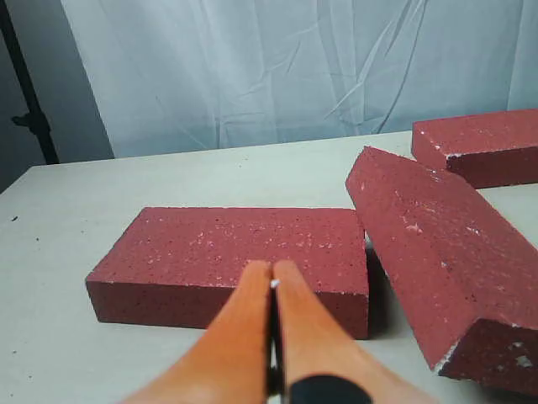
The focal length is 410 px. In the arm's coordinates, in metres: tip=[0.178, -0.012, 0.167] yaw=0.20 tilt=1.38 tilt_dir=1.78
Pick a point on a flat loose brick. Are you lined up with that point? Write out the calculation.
Flat loose brick: pixel (236, 252)
Spot straight below the gripper: below the picture
Offset right in the picture ~ -0.037 m
Offset up in the picture ~ 0.195 m
Picture right, in the arm's axes = (cos(yaw), sin(yaw)) = (cos(0.20), sin(0.20)) = (0.980, 0.199)
Picture up, in the arm's axes = (-sin(yaw), cos(yaw)) = (-0.199, 0.980)
Move = offset right * picture right + offset up * picture up = -0.037 * (0.980, 0.199) + 0.195 * (-0.199, 0.980) = (-0.075, 0.184) m
Goal = tip + move = (0.178, -0.012) + (-0.075, 0.184) = (0.103, 0.172) m
Length of the move = sqrt((-0.075)**2 + 0.184**2) = 0.199 m
Lined up (within 0.02 m)? 0.199 >= 0.02, so no
